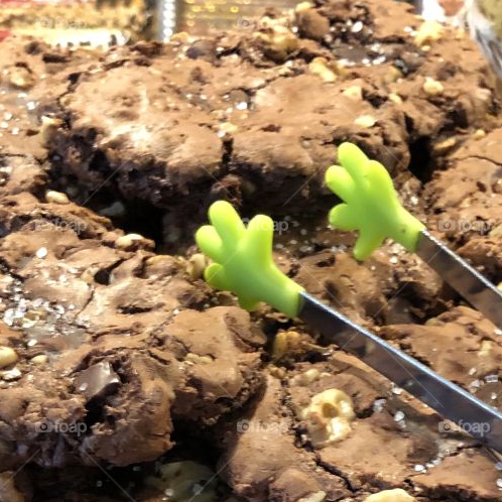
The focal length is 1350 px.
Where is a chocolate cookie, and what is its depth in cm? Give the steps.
Location: (269, 109)
Endpoints: (57, 151), (487, 67)
Apparent size = sqrt((487 - 57)^2 + (151 - 67)^2) = 438 px
Real size: about 9.3 cm
Distance from the camera = focal length * real size / apparent size = 1350 * 9.3 / 438 = 28.7 cm
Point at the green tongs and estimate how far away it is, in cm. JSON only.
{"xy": [442, 393], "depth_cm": 24.8}
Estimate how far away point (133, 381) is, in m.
0.243
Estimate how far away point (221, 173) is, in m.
0.275
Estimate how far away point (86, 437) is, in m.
0.242
